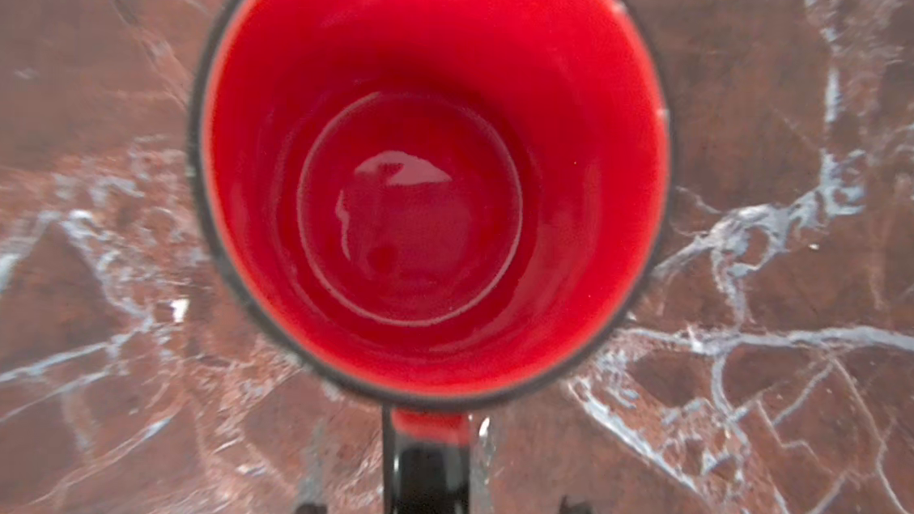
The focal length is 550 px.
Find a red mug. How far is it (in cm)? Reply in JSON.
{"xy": [431, 118], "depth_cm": 17.2}
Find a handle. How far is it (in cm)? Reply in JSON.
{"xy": [425, 439], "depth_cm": 9.9}
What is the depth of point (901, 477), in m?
0.19
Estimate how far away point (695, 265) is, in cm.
19.2
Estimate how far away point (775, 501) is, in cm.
18.6
